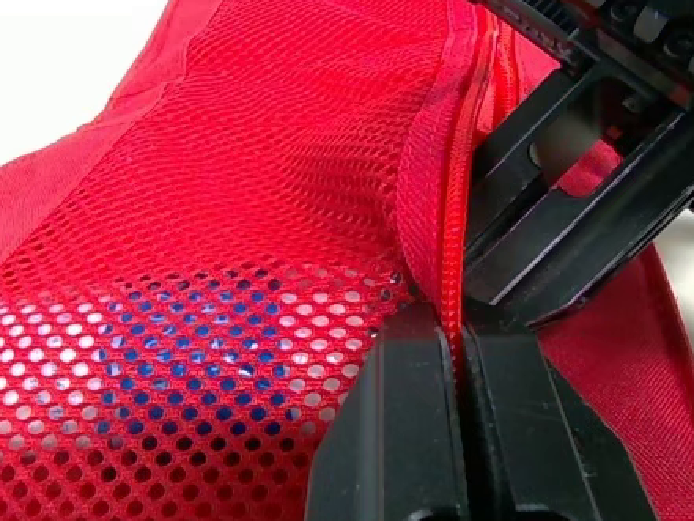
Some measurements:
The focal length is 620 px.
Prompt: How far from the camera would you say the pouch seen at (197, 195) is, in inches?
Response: Looks like 5.4 in.

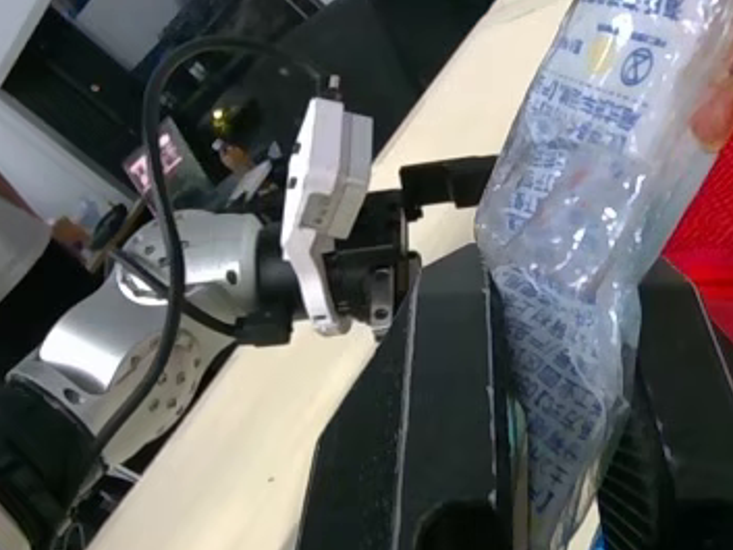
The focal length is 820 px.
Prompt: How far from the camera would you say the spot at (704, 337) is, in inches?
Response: Looks like 2.6 in.

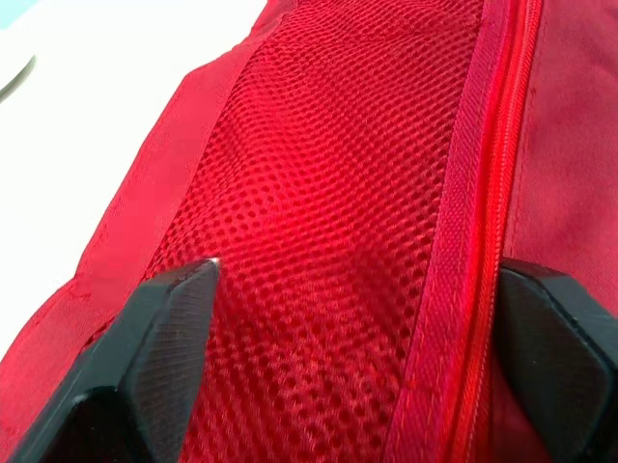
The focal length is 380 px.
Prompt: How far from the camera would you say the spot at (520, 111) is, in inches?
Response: Looks like 4.4 in.

